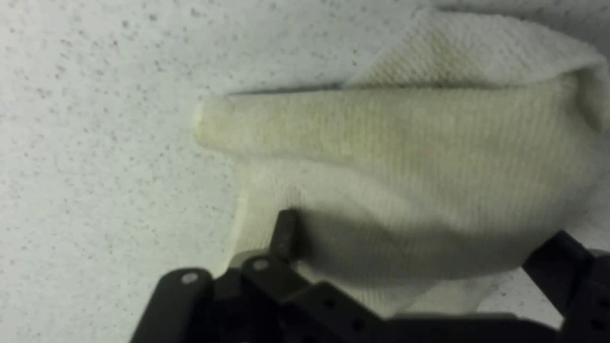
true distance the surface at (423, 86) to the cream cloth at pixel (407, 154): 0.02 m
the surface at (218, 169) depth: 0.17 m
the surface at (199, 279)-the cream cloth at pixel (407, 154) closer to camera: the surface at (199, 279)
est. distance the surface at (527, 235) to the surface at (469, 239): 0.02 m
